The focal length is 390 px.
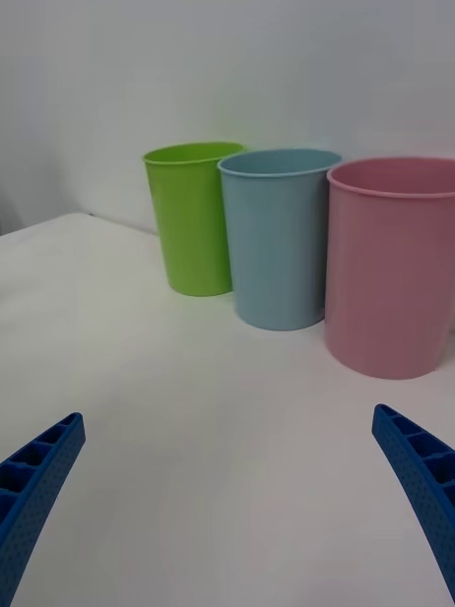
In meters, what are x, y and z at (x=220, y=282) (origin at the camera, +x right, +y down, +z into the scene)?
(-0.012, -0.034, 0.641)

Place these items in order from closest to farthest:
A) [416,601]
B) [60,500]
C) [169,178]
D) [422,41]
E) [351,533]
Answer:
[416,601] → [351,533] → [60,500] → [422,41] → [169,178]

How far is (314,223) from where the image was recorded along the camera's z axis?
18.66 inches

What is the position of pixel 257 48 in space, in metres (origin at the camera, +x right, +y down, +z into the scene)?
(0.042, -0.360, 0.548)

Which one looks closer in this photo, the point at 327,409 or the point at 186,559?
the point at 186,559

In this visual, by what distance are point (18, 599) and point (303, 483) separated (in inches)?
9.54

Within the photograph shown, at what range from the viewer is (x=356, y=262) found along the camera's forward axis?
16.06 inches

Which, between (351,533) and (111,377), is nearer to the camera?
(351,533)

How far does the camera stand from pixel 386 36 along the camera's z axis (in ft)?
1.438

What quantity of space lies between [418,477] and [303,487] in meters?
0.268

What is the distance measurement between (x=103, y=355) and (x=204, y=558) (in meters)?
0.309

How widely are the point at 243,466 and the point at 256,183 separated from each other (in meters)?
0.306

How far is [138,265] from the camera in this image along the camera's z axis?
30.71 inches

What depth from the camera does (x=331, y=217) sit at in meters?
0.428

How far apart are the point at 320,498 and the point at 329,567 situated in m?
0.056

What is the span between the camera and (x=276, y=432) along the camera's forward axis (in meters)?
0.400

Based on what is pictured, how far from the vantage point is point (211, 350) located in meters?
0.526

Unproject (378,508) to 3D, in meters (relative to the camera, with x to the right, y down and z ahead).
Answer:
(0.128, 0.174, 0.322)

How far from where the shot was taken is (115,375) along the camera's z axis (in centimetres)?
49.5

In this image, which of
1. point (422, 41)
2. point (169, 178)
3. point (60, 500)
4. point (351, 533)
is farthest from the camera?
point (169, 178)

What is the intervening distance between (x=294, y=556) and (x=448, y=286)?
29.1 cm

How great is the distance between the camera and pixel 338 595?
270mm

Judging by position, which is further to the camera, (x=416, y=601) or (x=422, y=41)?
(x=422, y=41)
